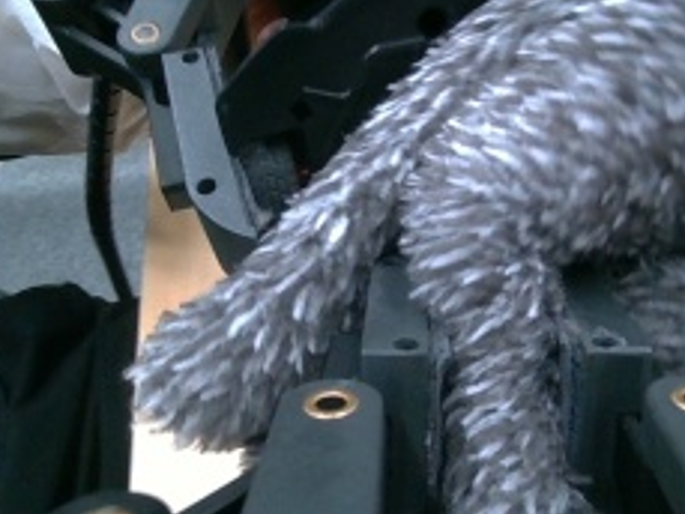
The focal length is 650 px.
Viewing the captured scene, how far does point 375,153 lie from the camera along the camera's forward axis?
8.4 cm

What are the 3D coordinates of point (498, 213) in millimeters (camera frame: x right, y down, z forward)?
(19, -5, 77)

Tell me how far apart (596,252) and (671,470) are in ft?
0.101

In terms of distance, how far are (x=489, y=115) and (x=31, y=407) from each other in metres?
0.290

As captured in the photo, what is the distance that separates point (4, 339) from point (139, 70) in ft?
0.895

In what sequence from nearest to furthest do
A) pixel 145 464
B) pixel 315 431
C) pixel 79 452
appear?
1. pixel 315 431
2. pixel 145 464
3. pixel 79 452

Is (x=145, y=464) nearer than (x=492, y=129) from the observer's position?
No

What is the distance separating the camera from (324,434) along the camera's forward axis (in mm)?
62

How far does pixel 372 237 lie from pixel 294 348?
17mm

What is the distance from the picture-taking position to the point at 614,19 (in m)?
0.075

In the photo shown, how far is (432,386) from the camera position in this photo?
0.238 feet

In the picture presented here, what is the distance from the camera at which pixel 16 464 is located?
0.932ft

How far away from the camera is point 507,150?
0.253 feet

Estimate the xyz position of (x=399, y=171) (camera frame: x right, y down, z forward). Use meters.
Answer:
(0.008, -0.011, 0.084)

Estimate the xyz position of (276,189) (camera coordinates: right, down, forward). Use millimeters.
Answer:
(-15, -16, 159)

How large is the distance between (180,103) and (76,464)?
233 millimetres

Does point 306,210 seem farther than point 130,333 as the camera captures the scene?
No

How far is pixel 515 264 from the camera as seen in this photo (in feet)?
0.251

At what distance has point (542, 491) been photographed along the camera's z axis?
68 millimetres

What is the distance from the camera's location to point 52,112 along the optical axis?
29.4 centimetres

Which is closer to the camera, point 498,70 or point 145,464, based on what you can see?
point 498,70

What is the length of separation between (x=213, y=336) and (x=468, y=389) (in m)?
0.033

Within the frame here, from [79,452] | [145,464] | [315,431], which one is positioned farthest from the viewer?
[79,452]
